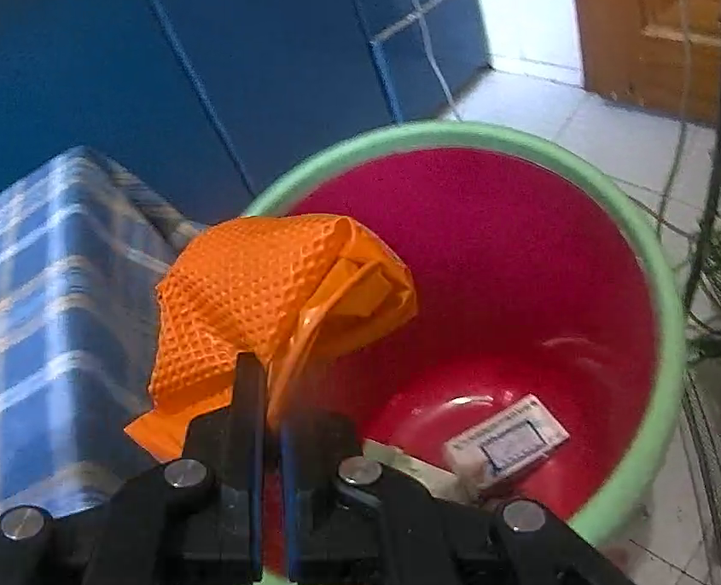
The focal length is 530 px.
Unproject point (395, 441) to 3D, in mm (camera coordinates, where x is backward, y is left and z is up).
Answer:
(-426, -32, -124)

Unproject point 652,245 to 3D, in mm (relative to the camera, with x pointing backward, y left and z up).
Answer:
(-192, -121, 16)

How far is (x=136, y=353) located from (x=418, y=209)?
0.187 m

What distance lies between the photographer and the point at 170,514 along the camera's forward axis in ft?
0.230

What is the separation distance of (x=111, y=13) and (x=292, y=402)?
73.6 cm

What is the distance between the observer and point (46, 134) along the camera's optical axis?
0.622 m

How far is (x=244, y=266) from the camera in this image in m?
0.120

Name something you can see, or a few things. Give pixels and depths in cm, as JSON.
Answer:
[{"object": "small printed box", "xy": [509, 443], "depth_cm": 37.9}, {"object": "orange cloth", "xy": [275, 302], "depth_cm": 11.3}]

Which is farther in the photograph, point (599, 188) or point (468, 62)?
point (468, 62)

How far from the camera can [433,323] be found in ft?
1.277

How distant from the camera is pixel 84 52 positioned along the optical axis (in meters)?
0.608

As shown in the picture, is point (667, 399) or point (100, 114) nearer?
point (667, 399)

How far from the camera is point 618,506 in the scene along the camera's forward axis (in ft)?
0.461

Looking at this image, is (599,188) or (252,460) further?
(599,188)

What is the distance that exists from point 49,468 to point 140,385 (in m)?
0.082

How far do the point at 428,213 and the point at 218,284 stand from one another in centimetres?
21.0

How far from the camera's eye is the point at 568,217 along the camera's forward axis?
0.839ft

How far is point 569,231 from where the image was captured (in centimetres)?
26.2
